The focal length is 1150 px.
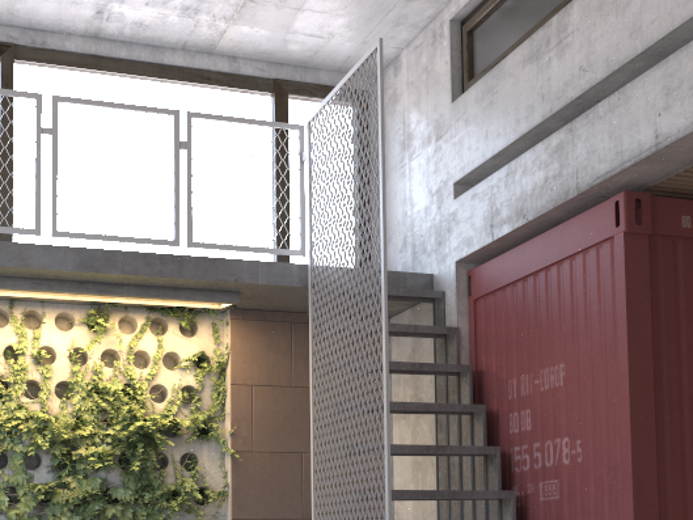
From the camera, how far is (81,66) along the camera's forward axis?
896 centimetres

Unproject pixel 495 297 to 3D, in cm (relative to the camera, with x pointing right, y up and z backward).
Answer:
(100, -26, -774)

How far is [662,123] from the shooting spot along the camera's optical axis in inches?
235

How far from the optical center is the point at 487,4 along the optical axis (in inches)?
320

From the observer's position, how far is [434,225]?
850 cm

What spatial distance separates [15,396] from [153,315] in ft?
3.91

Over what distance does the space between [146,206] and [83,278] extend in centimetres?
129

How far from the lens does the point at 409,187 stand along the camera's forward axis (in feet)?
29.5

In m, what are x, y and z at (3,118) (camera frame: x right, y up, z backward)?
(-2.48, 1.00, -8.62)

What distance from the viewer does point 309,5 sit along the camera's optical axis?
8.60 meters

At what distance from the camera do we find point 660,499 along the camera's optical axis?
609 centimetres

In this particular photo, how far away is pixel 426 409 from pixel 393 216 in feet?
7.51

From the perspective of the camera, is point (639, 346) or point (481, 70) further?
point (481, 70)

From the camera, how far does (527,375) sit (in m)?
7.25

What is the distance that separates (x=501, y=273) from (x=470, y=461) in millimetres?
1264

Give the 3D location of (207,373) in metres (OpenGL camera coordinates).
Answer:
(-1.05, -0.86, -8.69)

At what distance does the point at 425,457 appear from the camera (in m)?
8.31

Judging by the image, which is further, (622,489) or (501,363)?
(501,363)

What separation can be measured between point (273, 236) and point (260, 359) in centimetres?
105

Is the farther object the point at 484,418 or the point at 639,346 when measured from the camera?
the point at 484,418

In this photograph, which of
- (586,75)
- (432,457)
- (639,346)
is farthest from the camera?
(432,457)

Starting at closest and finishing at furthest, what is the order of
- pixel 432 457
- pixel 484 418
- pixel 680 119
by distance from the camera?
pixel 680 119 < pixel 484 418 < pixel 432 457

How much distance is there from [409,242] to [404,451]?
2285mm
